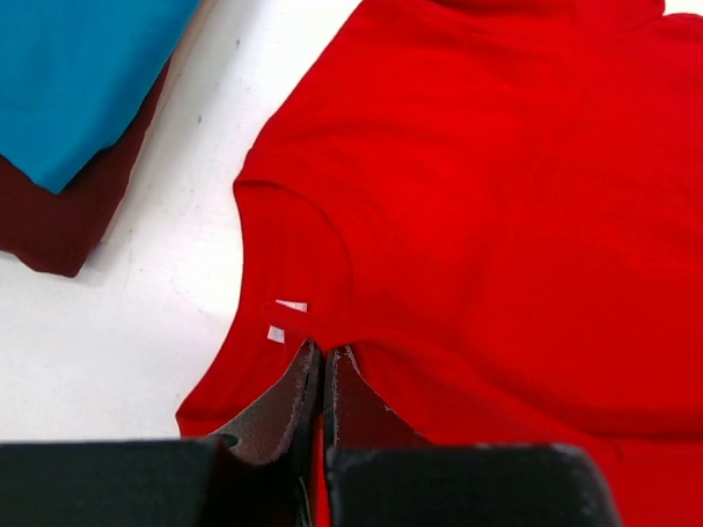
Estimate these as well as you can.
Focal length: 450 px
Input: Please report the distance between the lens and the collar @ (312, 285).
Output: Along the camera's viewing axis, the collar @ (312, 285) is 28.6 cm out.
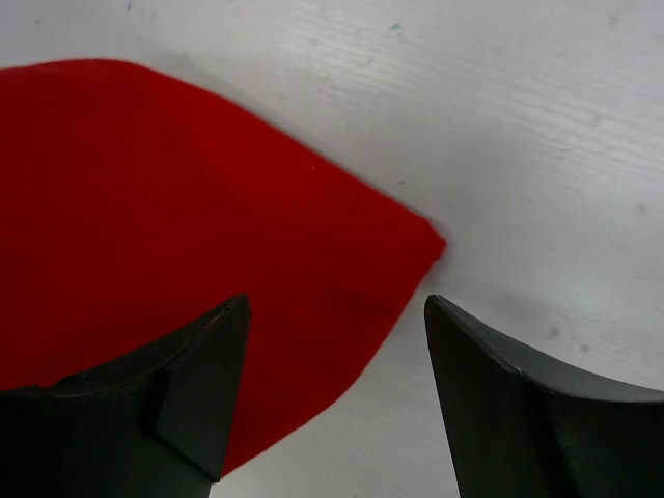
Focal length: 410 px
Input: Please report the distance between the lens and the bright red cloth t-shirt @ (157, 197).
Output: Along the camera's viewing axis, the bright red cloth t-shirt @ (157, 197) is 22.3 cm out.
